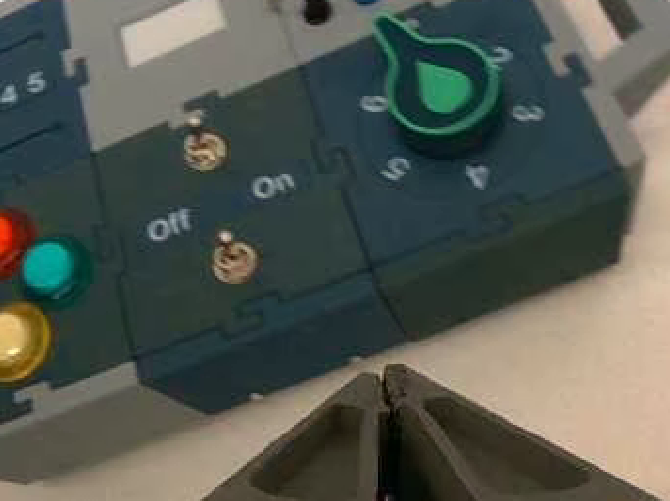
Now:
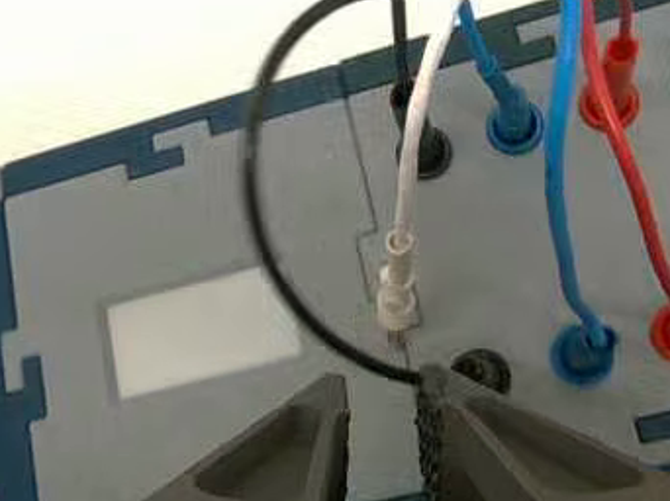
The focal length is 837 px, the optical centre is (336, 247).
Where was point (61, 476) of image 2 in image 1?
[98, 108]
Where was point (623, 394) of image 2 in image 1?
[388, 4]
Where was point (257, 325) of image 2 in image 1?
[203, 18]
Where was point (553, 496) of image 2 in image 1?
on the gripper
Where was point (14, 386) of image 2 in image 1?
[70, 74]
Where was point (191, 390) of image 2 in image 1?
[167, 54]
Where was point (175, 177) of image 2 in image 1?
out of view
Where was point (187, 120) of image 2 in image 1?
out of view
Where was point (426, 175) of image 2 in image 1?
out of view
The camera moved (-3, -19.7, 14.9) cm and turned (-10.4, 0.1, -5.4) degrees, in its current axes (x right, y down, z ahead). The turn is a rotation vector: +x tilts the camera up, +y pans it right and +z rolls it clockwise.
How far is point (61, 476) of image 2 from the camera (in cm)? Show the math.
Match in image 1: (98, 108)
Lens distortion: small
Corrected for the turn = (98, 108) rotated by (10.4, -0.1, 5.4) degrees = (106, -78)
Shift in y = -78 - 476 = -554 px
Pixels from centre = -78 - 247 = -325 px
Depth = (focal length · move down - pixels from centre · move ahead) / shift = (837 · (-19.7) - (-325) · 14.9) / (-554) = (-16488.9 - (-4842.5)) / (-554) = -11646.4 / (-554) = 21.0 cm
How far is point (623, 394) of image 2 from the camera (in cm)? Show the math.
Match in image 1: (388, 4)
Lens distortion: small
Corrected for the turn = (388, 4) rotated by (10.4, -0.1, 5.4) degrees = (422, -165)
Shift in y = -165 - 394 = -559 px
Pixels from centre = -165 - 247 = -412 px
Depth = (focal length · move down - pixels from centre · move ahead) / shift = (837 · (-19.7) - (-412) · 14.9) / (-559) = (-16488.9 - (-6138.8)) / (-559) = -10350.1 / (-559) = 18.5 cm
